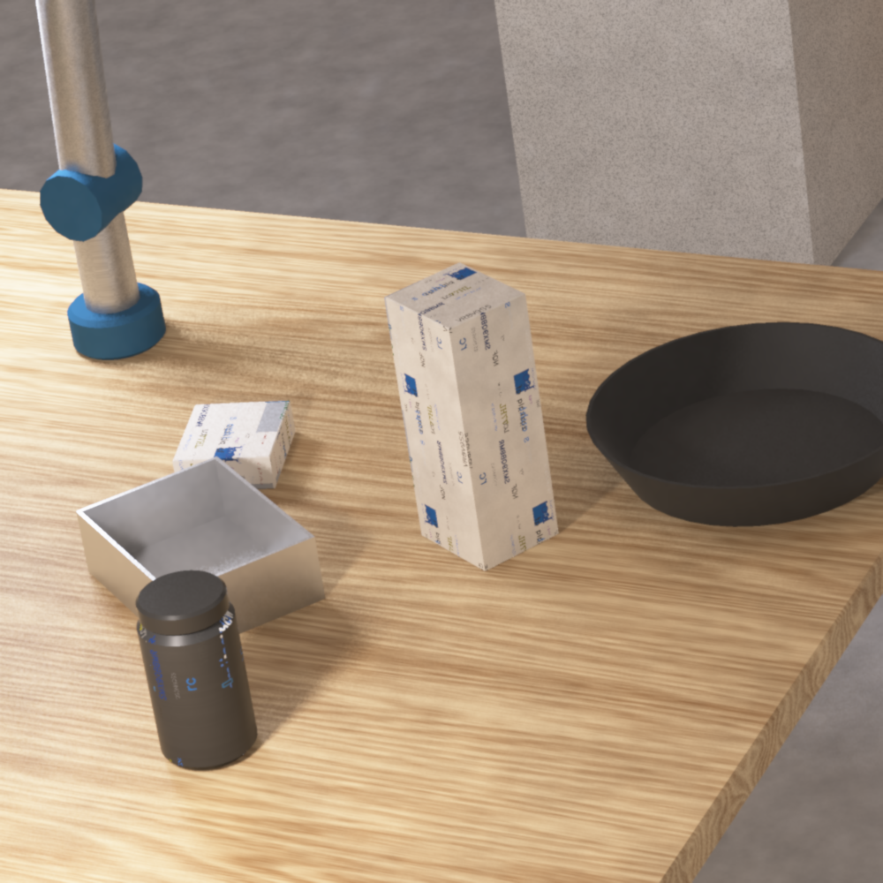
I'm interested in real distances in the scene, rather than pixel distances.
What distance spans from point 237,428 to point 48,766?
1.308 ft

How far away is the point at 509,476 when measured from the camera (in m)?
2.704

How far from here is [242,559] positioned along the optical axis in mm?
2773

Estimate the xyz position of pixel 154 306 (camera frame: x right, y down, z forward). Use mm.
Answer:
(-225, -105, 3073)

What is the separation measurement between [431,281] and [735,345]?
0.981 feet

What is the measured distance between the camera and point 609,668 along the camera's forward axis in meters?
2.591

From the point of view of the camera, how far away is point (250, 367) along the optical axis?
3.032 m

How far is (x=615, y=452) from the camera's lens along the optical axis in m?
2.802

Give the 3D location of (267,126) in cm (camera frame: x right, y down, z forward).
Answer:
(-22.2, -40.0, 499.1)

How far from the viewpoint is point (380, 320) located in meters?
3.071

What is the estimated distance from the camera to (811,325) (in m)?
2.874

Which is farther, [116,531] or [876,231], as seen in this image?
[876,231]

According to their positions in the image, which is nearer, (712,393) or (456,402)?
(456,402)

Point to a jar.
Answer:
(195, 670)

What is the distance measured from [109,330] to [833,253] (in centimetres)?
156.5

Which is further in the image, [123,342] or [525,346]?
[123,342]

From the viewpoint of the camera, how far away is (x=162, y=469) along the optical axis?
9.545 ft

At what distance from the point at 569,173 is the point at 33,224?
127.3 centimetres
